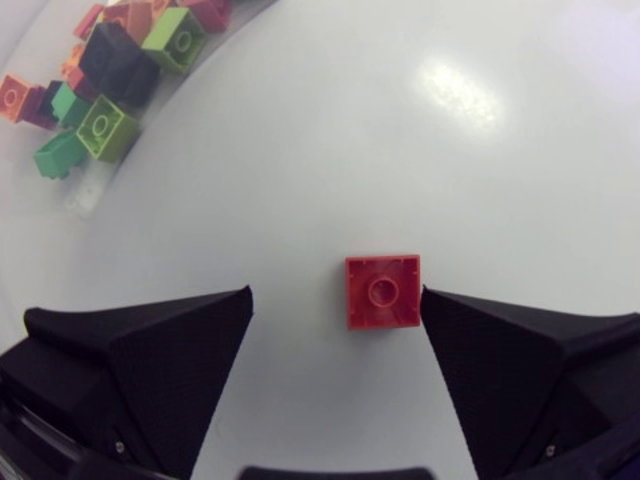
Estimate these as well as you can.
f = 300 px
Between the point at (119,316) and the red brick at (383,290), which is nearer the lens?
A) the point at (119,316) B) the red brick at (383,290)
A) the point at (119,316)

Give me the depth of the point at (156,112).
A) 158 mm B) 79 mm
A) 158 mm

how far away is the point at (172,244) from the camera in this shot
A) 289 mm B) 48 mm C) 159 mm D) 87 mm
C) 159 mm

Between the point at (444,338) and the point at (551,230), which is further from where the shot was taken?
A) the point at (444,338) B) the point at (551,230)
B) the point at (551,230)

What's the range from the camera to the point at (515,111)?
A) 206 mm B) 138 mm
B) 138 mm

